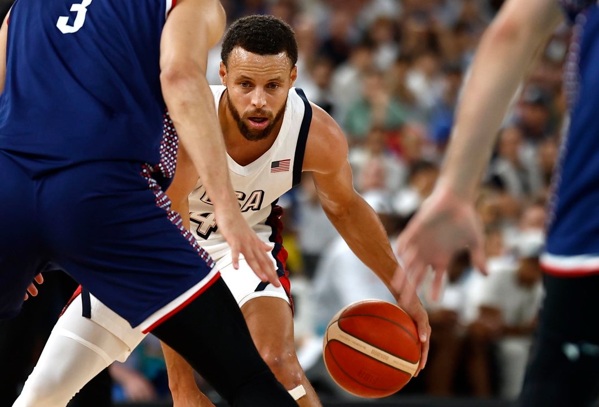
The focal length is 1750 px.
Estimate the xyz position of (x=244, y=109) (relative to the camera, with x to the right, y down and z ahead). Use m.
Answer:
(-0.26, -0.45, 8.39)

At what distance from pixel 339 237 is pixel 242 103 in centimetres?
829

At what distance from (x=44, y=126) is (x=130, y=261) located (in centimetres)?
51

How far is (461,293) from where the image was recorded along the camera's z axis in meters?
15.3

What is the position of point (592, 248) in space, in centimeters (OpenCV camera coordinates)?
(74, 11, 442)

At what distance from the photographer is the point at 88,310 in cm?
696

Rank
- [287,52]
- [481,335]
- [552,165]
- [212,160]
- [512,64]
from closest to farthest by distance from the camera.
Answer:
[512,64] → [212,160] → [287,52] → [481,335] → [552,165]

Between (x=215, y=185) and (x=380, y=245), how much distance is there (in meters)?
3.52

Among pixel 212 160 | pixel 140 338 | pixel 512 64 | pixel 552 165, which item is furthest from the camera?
pixel 552 165

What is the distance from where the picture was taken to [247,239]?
5270 millimetres

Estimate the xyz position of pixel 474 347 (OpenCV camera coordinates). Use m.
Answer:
(1.49, 1.23, 14.84)

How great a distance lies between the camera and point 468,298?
1541cm

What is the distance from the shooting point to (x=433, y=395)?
14.3 metres

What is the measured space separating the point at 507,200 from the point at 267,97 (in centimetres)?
965

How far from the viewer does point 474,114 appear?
4.22 metres

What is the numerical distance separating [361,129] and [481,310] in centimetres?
522

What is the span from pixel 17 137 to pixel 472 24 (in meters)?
19.6

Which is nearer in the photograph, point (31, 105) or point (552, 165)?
point (31, 105)

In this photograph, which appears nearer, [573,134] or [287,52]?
[573,134]

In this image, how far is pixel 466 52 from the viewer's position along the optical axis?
922 inches

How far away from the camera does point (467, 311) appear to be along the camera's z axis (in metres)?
15.3

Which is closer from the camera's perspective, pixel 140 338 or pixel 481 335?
pixel 140 338

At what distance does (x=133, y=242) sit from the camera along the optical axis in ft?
17.9
